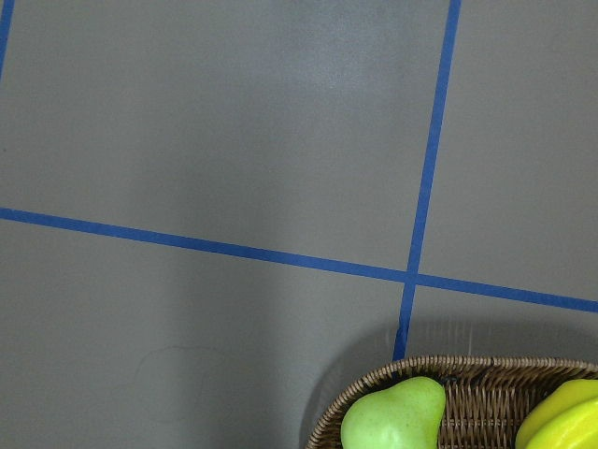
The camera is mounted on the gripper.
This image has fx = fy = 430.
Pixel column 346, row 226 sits 38.6 cm from the camera.
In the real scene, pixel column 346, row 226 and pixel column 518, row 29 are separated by 23.3 cm, point to point.
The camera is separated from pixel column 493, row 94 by 38.3 cm.
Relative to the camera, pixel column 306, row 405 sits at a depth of 38.6 cm.
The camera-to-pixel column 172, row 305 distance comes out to 38.8 cm.
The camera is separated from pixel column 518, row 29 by 38.3 cm.
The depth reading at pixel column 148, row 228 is 38.9 cm.
